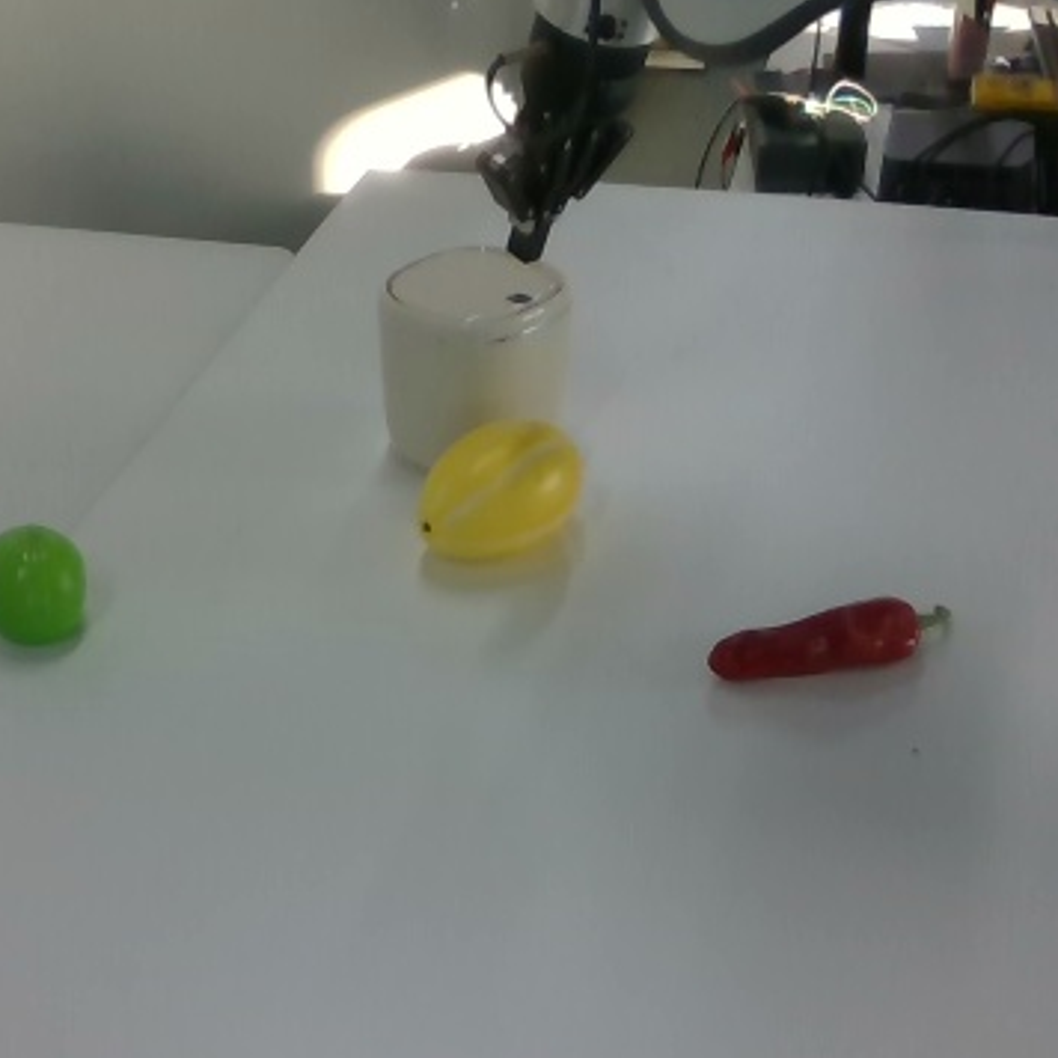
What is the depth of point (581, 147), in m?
1.189
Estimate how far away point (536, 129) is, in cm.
115.3
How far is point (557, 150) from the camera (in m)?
1.172
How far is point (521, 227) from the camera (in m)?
1.235
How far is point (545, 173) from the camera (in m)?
1.189
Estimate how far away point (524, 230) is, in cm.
123.1
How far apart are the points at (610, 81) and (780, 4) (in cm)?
18.8
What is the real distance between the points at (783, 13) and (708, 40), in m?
0.040
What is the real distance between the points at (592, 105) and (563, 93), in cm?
2.0
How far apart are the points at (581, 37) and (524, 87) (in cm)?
6.4
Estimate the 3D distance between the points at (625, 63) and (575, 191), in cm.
12.5
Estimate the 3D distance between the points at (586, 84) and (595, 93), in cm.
0.9
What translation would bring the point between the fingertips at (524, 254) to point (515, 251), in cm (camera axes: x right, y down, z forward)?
-0.8, 0.1, -1.3
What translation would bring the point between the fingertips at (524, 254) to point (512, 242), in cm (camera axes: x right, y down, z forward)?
-1.0, -0.5, -1.5
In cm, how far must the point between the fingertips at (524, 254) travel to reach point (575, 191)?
5.6
